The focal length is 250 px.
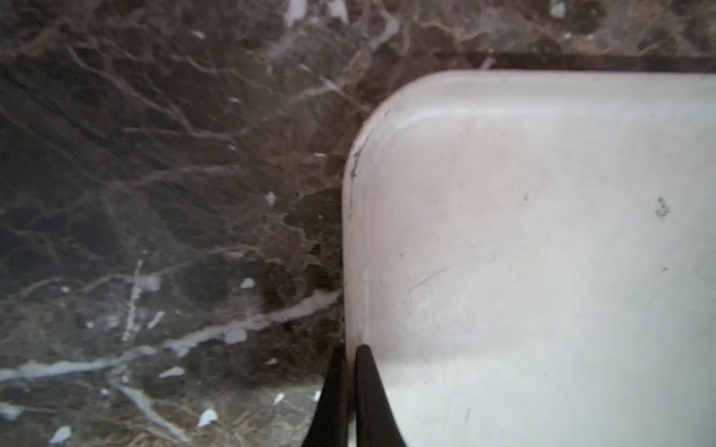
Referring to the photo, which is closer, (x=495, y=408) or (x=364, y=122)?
(x=364, y=122)

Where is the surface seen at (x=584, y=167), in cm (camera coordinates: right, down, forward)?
(8.6, -1.7, 9.3)

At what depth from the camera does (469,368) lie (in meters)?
0.103

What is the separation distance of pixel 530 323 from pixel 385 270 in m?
0.064

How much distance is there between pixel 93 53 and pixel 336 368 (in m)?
0.119

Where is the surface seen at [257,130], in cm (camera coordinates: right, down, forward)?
(-3.1, -2.7, 8.4)

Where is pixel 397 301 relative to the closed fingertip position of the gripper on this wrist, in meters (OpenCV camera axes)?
(0.019, -0.021, 0.000)

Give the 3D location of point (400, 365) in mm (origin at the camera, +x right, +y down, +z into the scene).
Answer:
(20, 55, 99)

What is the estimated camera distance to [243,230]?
8.9 centimetres

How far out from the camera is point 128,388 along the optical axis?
0.097 metres

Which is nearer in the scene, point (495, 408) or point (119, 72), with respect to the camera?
point (119, 72)

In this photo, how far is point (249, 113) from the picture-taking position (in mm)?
83

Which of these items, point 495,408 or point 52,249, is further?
point 495,408

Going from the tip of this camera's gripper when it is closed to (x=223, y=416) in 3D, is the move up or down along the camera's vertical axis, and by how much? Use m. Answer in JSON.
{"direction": "down", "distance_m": 0.025}

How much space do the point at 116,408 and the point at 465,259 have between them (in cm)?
14.5

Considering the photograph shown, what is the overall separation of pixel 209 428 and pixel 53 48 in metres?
0.135

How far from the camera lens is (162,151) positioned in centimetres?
8.4

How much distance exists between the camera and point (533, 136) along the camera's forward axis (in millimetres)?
90

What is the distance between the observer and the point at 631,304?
0.103 metres

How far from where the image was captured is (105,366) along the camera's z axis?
0.094 meters

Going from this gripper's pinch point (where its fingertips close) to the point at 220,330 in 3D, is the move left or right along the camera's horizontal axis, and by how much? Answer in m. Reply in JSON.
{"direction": "left", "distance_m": 0.048}

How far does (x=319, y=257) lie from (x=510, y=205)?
0.239 feet

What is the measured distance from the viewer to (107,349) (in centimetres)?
9.3

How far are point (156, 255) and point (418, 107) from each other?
104mm

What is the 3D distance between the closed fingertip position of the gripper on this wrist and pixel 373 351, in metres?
0.010
